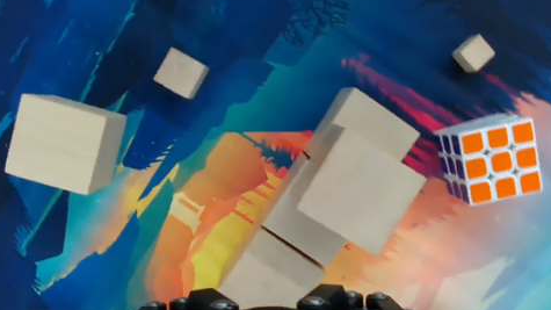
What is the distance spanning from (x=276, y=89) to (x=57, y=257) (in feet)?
0.764

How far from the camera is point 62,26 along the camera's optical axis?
1.392 feet

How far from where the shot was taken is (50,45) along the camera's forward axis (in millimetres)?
426

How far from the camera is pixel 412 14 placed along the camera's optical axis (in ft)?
1.415

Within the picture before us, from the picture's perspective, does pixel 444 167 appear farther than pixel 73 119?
Yes

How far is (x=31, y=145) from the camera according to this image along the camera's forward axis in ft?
1.227

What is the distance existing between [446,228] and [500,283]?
7.0 cm

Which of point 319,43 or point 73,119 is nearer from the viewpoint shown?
point 73,119

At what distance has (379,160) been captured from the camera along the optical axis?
32.2cm

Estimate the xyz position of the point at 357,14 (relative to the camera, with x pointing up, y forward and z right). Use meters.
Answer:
(0.115, 0.430, 0.067)

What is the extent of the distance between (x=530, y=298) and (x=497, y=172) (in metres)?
0.144

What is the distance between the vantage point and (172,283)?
17.64 inches

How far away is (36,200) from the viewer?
0.438m

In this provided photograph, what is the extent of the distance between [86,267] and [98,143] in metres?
0.129

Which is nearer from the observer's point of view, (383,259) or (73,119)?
(73,119)

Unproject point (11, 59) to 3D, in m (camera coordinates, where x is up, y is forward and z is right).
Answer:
(0.077, 0.426, -0.215)

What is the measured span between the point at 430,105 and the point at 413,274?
14.6cm

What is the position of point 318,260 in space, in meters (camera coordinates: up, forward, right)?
(-0.078, 0.389, 0.032)

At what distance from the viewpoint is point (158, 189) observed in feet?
1.443

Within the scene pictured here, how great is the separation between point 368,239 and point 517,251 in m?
0.201

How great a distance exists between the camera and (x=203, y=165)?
1.441 feet
